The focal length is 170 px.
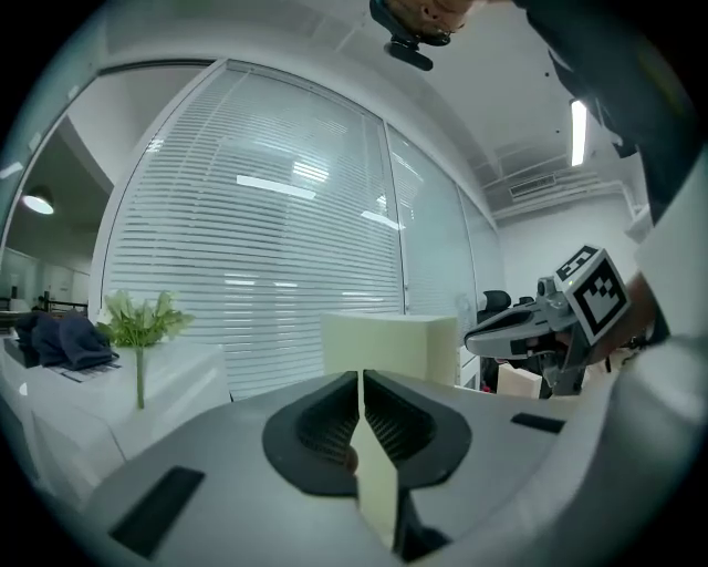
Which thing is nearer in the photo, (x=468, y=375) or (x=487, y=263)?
(x=468, y=375)

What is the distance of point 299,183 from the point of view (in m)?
0.548

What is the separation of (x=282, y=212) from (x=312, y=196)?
138 millimetres

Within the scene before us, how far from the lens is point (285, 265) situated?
0.497 metres

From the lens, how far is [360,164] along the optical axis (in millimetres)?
735

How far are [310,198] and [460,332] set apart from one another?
50.80 inches

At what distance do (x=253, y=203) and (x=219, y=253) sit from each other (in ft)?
0.631

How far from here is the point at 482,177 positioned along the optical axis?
7.578 feet

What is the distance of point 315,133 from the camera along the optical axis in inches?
23.93

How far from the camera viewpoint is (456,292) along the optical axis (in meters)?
1.125

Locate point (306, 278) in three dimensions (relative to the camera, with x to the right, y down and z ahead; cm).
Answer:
(-15.8, -2.4, 53.1)

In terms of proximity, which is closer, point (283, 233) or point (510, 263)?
point (283, 233)

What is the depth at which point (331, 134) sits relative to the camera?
0.658 m

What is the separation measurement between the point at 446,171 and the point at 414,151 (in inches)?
19.91

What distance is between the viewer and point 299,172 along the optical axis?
21.66 inches

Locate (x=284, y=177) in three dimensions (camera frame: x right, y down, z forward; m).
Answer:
(-0.256, -0.392, 0.517)

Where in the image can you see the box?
[393,344]
